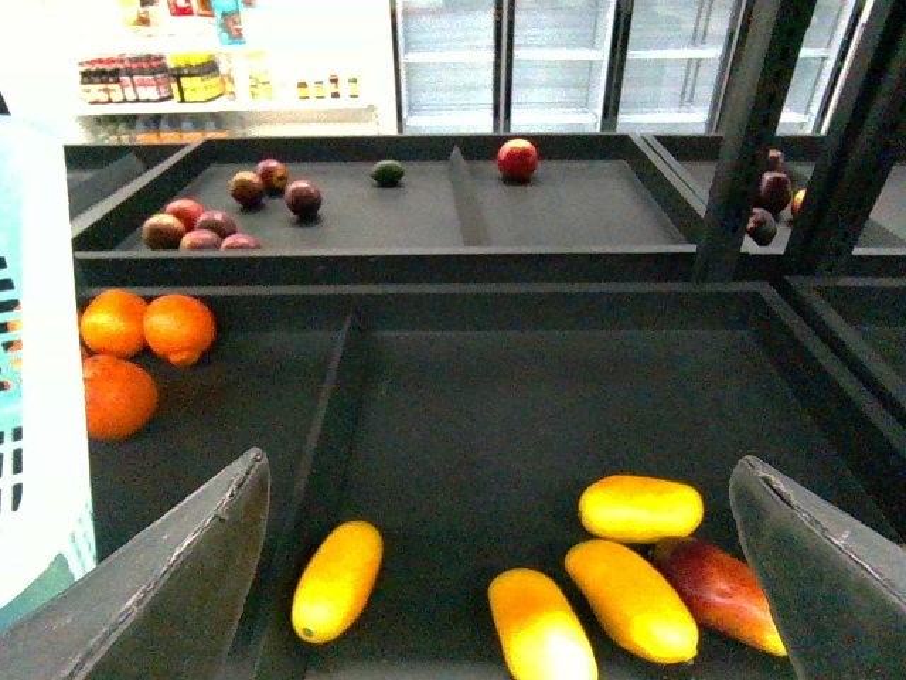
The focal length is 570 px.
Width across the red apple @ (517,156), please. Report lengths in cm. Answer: ~10.1 cm
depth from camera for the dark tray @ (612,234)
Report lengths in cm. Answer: ~112.1 cm
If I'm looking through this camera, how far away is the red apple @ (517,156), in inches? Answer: ~54.5 in
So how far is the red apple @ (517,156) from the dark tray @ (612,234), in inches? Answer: ~15.4 in
